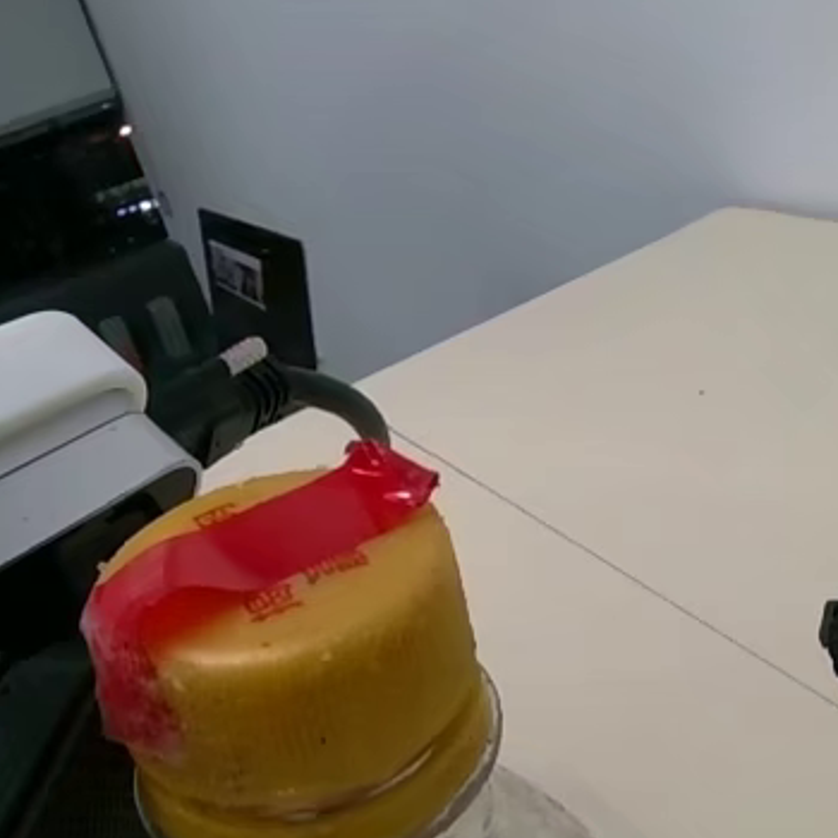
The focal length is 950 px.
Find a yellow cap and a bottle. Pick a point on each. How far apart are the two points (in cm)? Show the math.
Yellow cap: pixel (331, 705), depth ~ 6.5 cm
Bottle: pixel (257, 705), depth ~ 6.4 cm
Offset in the image plane ~ 0.5 cm
Depth offset = 6.5 - 6.4 = 0.1 cm
Distance = sqrt(offset in the image plane**2 + depth offset**2) = sqrt(0.5**2 + 0.1**2) = 0.5 cm
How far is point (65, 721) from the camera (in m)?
0.07
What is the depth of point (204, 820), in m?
0.07
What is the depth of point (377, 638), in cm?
6.6
